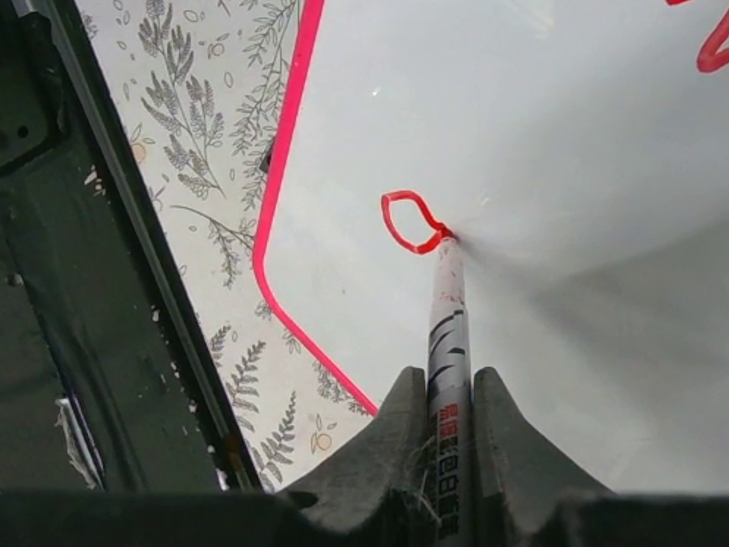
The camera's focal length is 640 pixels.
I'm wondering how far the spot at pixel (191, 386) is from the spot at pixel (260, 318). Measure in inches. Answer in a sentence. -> Going straight from the spot at pixel (260, 318) to the spot at pixel (191, 386) covers 2.0 inches.
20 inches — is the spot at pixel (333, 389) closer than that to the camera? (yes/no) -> Yes
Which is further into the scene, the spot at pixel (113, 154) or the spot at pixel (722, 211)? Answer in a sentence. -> As for the spot at pixel (113, 154) and the spot at pixel (722, 211), the farther away is the spot at pixel (113, 154).
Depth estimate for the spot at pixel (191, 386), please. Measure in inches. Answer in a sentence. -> In this image, the depth of the spot at pixel (191, 386) is roughly 12.9 inches.
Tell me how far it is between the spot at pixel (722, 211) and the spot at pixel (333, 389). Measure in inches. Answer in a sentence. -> The segment joining the spot at pixel (722, 211) and the spot at pixel (333, 389) has a length of 8.1 inches.
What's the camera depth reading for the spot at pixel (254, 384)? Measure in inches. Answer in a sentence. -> The distance from the camera to the spot at pixel (254, 384) is 12.5 inches.
